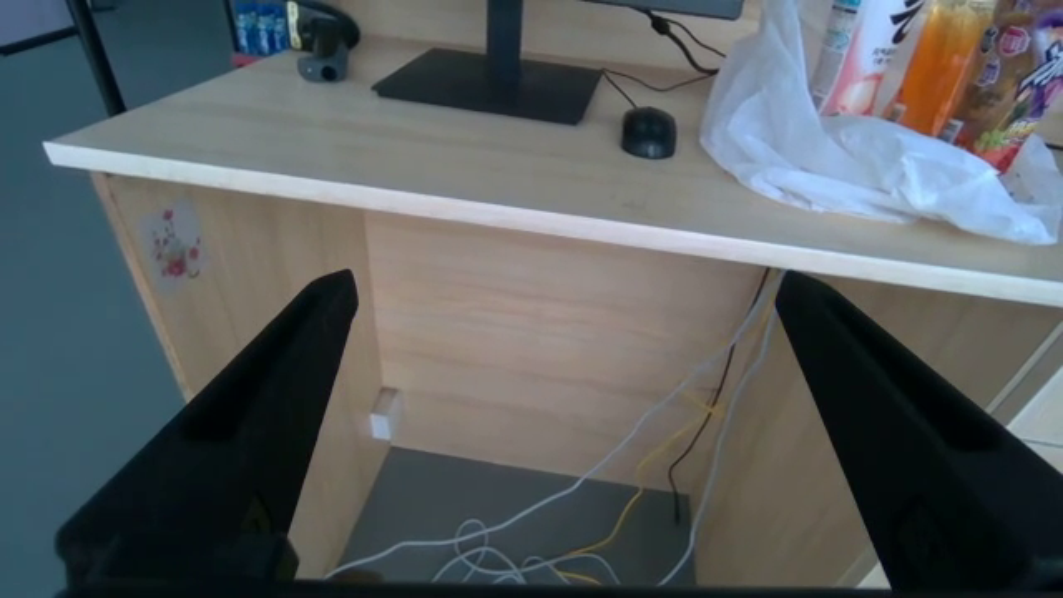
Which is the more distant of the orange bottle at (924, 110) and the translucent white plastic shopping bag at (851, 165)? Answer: The orange bottle
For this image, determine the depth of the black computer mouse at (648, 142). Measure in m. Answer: 0.509 m
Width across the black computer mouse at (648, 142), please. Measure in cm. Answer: 5.0 cm
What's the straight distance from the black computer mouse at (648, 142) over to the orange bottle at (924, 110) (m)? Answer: 0.261 m
